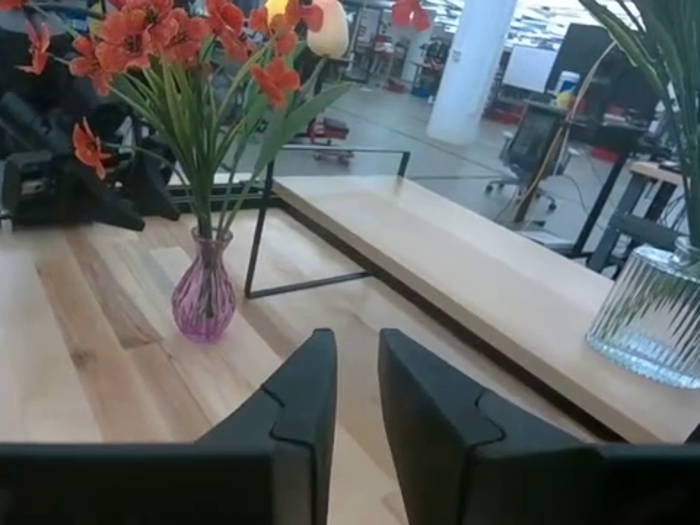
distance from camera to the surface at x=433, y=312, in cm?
62.8 cm
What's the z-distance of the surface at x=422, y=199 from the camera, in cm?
54.7 cm
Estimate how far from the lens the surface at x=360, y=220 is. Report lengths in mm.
437 mm
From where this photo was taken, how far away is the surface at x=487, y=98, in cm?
496.9 cm
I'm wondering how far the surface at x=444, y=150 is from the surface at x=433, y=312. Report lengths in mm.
4881 mm
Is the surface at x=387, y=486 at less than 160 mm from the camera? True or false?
false
